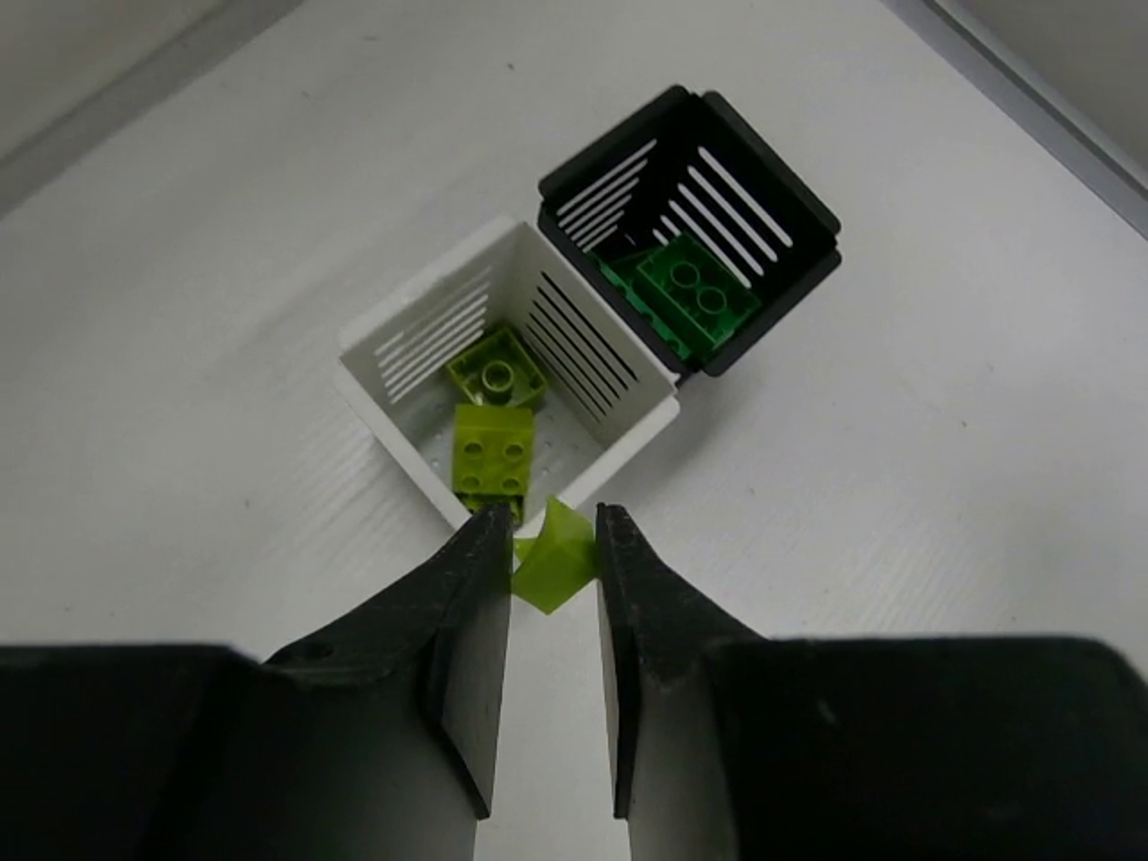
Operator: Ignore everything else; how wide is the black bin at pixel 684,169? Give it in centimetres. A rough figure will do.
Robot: 8 cm.
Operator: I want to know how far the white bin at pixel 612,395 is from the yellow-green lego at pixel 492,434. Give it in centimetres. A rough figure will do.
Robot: 5 cm.
